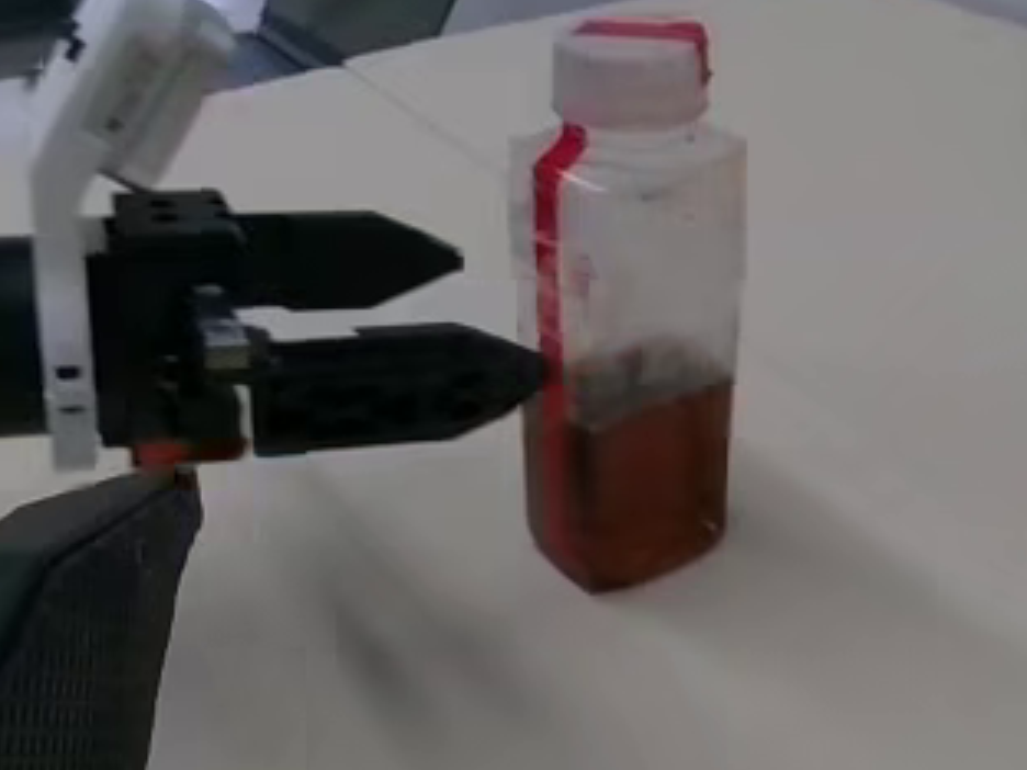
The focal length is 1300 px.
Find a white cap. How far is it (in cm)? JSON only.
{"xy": [623, 70], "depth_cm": 30.4}
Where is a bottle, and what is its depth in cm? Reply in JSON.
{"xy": [623, 195], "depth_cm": 30.9}
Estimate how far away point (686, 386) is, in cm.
34.5
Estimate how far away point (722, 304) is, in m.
0.34
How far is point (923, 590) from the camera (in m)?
0.37
